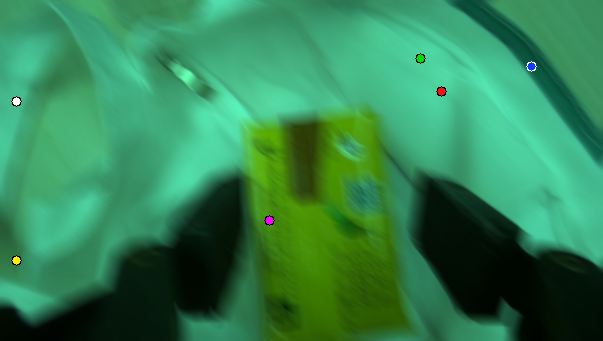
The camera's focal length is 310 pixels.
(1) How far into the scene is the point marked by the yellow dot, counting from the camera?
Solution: Roughly 17.5 cm.
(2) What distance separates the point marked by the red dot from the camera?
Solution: Roughly 17.9 cm.
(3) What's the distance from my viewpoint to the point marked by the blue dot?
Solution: Roughly 15.6 cm.
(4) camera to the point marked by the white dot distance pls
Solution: Roughly 18.9 cm.
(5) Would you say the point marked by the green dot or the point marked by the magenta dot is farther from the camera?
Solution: The point marked by the green dot.
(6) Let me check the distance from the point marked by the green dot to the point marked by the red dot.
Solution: Roughly 2.3 cm.
